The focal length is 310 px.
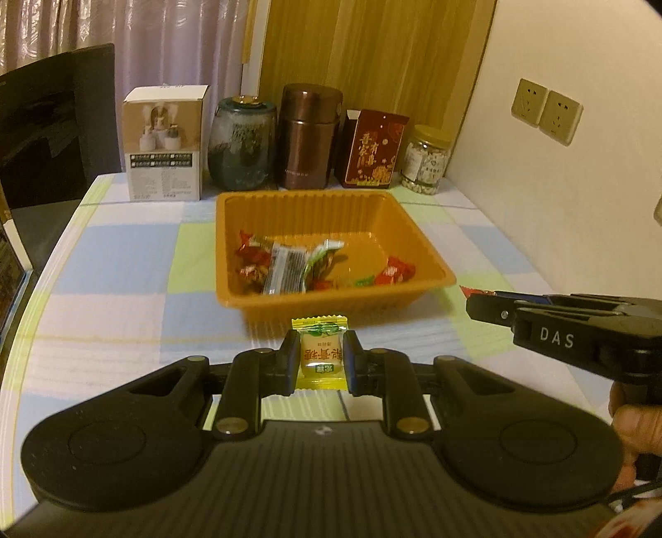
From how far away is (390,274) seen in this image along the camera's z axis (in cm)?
39.2

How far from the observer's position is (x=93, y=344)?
0.260 metres

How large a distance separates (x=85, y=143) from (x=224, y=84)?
2.665ft

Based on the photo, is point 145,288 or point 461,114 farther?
point 461,114

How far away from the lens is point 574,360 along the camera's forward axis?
100mm

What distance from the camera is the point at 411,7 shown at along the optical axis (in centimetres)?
45.3

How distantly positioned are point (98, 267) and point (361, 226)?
40.2 centimetres

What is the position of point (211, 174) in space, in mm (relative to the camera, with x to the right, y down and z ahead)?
(-203, -159, 520)

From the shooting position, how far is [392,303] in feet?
1.216

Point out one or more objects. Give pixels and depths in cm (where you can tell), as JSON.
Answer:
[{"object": "clear jar", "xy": [425, 160]}, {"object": "yellow wrapped candy", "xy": [320, 351], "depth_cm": 14.5}, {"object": "wall", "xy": [558, 186], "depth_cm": 45.2}, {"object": "brown canister", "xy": [309, 136], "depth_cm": 51.3}, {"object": "white box", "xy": [164, 145], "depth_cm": 41.6}, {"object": "dark glass jar", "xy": [241, 142]}]

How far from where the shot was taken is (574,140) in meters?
0.395

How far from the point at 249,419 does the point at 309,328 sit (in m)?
0.091

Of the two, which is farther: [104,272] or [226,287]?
[104,272]

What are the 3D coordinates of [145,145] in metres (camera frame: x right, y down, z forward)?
(-0.282, -0.184, 0.405)

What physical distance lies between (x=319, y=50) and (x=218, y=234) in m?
0.413

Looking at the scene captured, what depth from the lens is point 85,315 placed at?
28.1cm

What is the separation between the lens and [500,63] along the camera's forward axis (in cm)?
51.5

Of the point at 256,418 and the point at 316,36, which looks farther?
the point at 316,36
